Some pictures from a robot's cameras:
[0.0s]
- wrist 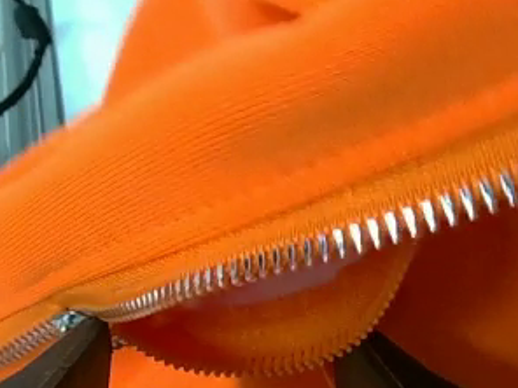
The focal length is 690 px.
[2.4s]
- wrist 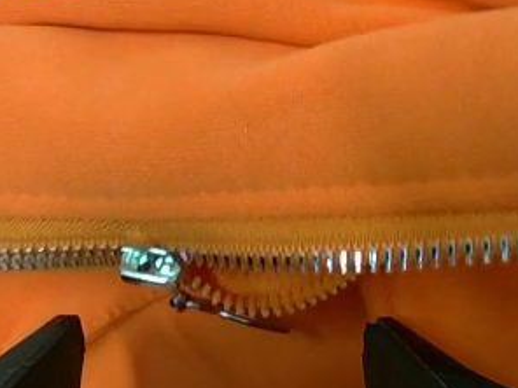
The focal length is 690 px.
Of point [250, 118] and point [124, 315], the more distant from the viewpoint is point [124, 315].
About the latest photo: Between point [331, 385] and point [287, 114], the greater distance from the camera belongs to point [331, 385].
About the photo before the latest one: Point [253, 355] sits 13.6 cm from the camera.
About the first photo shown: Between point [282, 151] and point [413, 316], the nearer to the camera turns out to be point [282, 151].
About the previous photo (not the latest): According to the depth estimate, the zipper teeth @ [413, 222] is 10.4 cm from the camera.
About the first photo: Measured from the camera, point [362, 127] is 10.5 cm away.
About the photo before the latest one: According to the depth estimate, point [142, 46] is 22.6 cm from the camera.
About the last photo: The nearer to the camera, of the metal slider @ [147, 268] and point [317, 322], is the metal slider @ [147, 268].
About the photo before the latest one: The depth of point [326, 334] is 13.2 cm.
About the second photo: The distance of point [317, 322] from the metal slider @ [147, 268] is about 5.5 cm.
